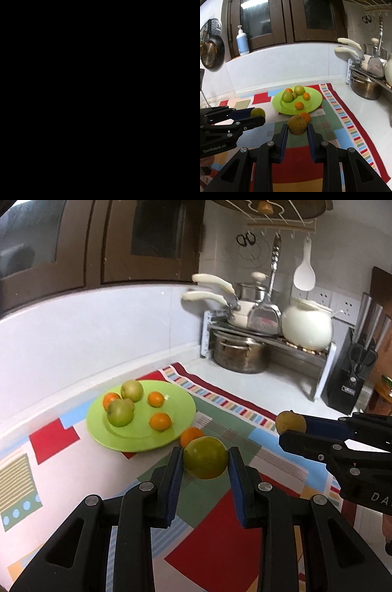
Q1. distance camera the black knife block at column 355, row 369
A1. 33.2 cm

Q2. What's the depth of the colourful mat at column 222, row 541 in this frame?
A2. 17.0 cm

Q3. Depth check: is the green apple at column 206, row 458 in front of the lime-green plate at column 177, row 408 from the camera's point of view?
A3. yes

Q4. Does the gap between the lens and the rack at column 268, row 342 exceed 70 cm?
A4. no

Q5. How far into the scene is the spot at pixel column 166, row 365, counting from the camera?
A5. 53.1 cm

